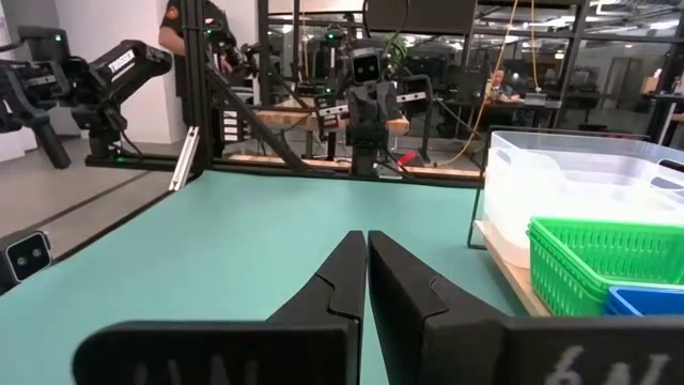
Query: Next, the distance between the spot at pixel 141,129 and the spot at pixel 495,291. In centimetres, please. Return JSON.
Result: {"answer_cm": 371.2}
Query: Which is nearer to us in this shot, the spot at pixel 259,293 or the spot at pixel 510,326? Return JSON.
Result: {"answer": "spot at pixel 510,326"}
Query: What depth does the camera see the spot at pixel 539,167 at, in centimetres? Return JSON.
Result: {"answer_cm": 36.3}
